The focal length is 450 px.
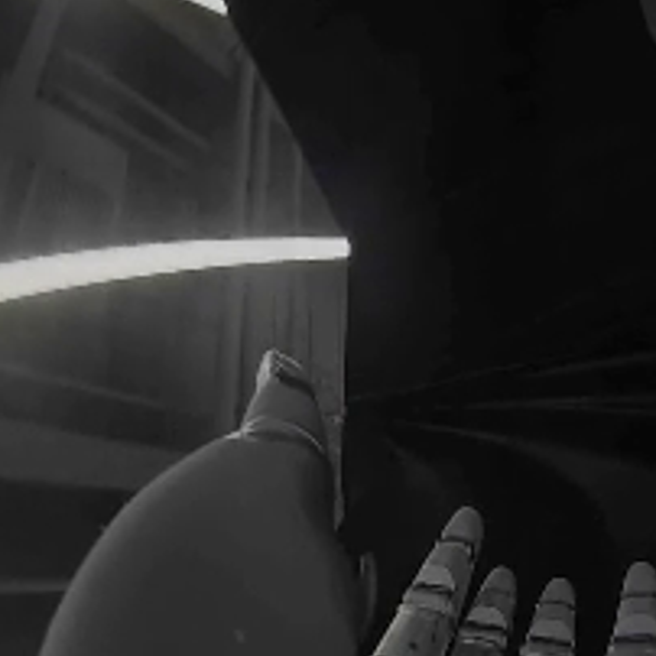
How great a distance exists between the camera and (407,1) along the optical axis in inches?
43.37

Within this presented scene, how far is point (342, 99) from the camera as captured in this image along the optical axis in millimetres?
1372

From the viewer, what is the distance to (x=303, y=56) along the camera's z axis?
1304 millimetres

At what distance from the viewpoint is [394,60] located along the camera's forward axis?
4.042 ft

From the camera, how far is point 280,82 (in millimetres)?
1384

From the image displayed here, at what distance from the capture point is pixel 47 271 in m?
1.256

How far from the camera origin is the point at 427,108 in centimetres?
130.4

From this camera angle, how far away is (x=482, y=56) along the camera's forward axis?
1.139 metres

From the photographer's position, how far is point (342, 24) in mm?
1197
